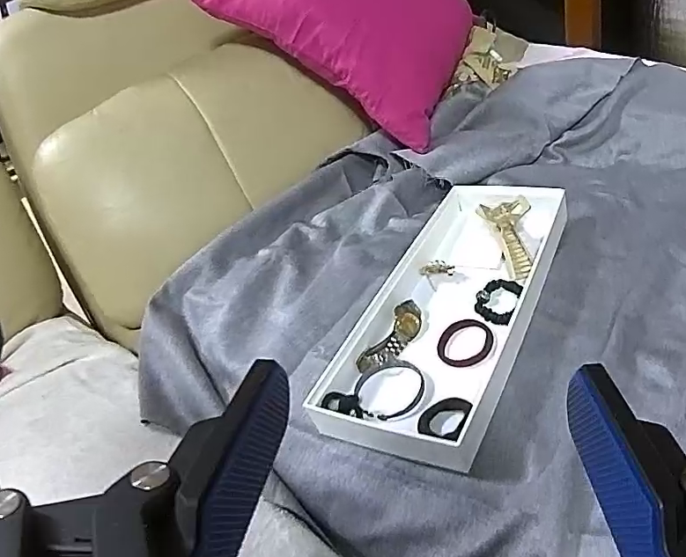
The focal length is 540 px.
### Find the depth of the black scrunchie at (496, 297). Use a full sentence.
The black scrunchie at (496, 297) appears at a camera distance of 50.9 cm.

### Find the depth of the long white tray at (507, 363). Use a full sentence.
The long white tray at (507, 363) appears at a camera distance of 43.0 cm.

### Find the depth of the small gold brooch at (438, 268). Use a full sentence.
The small gold brooch at (438, 268) appears at a camera distance of 56.1 cm.

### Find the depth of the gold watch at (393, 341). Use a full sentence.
The gold watch at (393, 341) appears at a camera distance of 50.0 cm.

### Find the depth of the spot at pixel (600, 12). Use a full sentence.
The spot at pixel (600, 12) appears at a camera distance of 94.7 cm.

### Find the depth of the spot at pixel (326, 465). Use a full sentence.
The spot at pixel (326, 465) appears at a camera distance of 43.7 cm.

